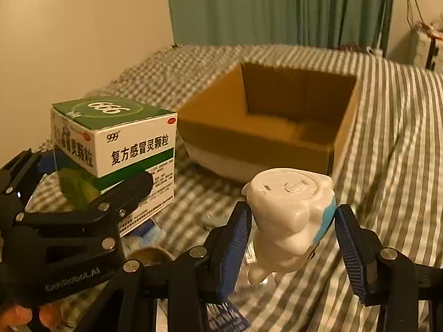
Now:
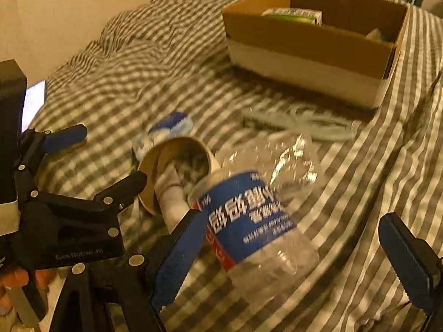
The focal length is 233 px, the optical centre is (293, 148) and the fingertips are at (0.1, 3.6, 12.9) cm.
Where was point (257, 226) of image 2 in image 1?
out of view
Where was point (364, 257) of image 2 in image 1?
out of view
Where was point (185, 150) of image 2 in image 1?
[157, 256]
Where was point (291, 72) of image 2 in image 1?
[243, 173]
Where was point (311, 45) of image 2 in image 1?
[254, 155]
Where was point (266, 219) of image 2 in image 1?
[220, 327]
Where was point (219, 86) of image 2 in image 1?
[183, 184]
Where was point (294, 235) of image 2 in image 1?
out of view
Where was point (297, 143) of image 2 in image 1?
[248, 251]
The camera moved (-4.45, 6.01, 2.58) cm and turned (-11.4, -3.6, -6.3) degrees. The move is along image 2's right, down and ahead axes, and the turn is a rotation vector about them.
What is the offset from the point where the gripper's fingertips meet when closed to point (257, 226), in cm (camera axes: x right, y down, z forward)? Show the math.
Same point in image 1: out of view, so can't triangulate
Depth by eye ≈ 13.3 cm
Right of the camera ≈ -2.2 cm
Down from the camera ≈ 4.7 cm
Offset = (right, down, depth) − fingertips = (-2.2, 4.7, 13.3) − (0.1, 3.6, 12.9) = (-2.3, 1.1, 0.4) cm
Between the fingers? maybe
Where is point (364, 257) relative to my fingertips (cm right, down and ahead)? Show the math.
Same point in image 1: out of view, so can't triangulate
Depth by eye ≈ 16.0 cm
Right of the camera ≈ 5.5 cm
Down from the camera ≈ 8.5 cm
Offset = (right, down, depth) − fingertips = (5.5, 8.5, 16.0) − (0.1, 3.6, 12.9) = (5.4, 4.9, 3.1) cm
Between the fingers? no
